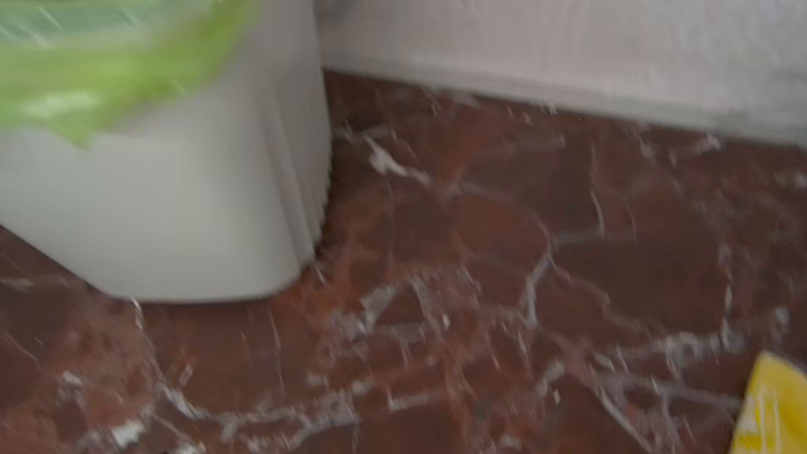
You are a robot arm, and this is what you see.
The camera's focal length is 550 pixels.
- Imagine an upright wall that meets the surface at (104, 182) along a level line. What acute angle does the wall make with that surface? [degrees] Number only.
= 6
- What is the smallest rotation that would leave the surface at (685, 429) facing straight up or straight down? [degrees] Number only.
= 0
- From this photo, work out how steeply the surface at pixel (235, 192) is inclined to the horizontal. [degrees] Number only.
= 85
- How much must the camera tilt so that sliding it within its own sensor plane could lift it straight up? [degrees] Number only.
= 61
